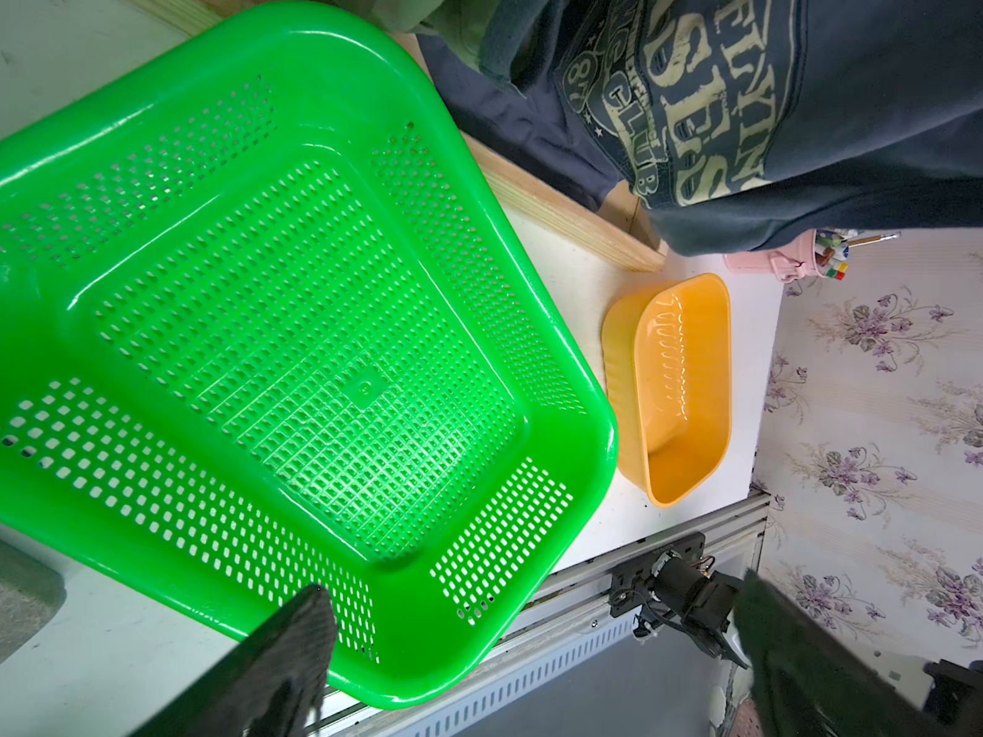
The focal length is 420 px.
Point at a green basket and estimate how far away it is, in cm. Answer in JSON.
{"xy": [278, 389], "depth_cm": 29.8}
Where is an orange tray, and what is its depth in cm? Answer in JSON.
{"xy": [667, 329], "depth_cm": 52.6}
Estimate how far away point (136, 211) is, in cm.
22.2
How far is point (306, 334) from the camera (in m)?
0.302
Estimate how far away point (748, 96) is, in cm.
22.4
